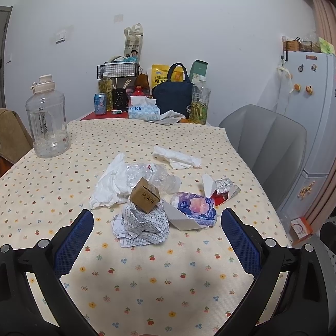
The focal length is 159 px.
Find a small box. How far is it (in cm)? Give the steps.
Position in the image: (144, 198)
Opposite edges: (134, 187), (157, 205)
Span in the image = sqrt((157 - 134)**2 + (205 - 187)**2) = 29 px
Real span ~ 3.8 cm
Distance = focal length * real span / span in the image = 159 * 3.8 / 29 = 20.8 cm
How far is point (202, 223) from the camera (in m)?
0.22
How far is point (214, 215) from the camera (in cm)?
22.4
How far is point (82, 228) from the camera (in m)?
0.09
